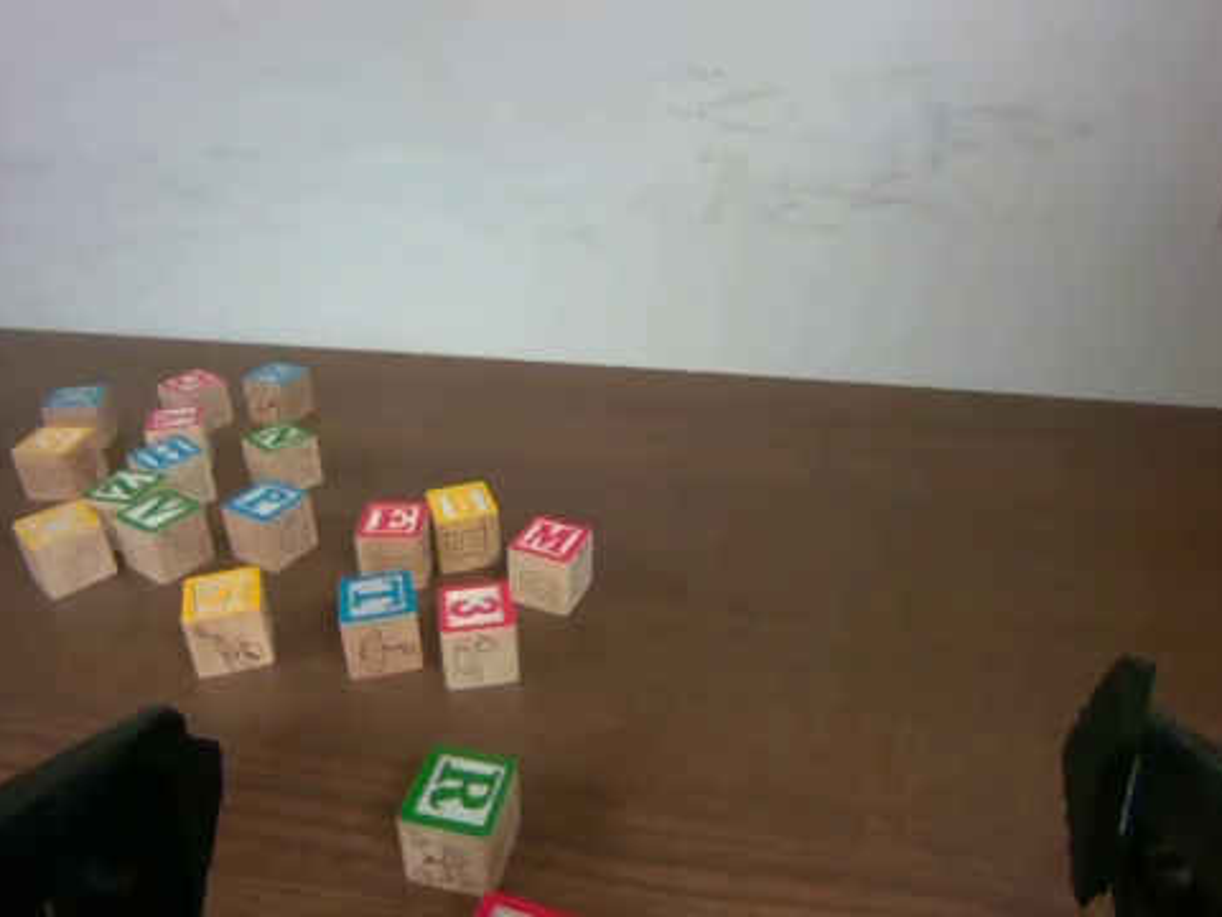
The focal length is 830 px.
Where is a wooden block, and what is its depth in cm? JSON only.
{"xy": [64, 548], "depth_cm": 37.8}
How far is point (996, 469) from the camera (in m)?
0.511
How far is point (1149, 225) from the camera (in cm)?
53.9
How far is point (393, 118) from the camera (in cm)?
56.5
